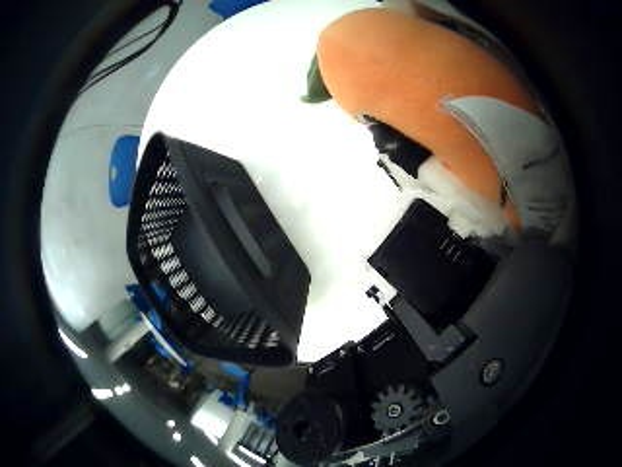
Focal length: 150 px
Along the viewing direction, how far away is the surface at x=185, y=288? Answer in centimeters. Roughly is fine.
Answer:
about 31 centimeters
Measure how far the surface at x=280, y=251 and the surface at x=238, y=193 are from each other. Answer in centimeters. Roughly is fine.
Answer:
about 9 centimeters
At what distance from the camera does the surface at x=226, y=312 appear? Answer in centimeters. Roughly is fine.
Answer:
about 32 centimeters
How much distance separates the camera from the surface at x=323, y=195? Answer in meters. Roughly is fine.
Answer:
about 0.20 meters
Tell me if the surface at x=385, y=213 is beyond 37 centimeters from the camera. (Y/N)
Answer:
N
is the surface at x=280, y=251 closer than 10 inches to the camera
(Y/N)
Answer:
Y
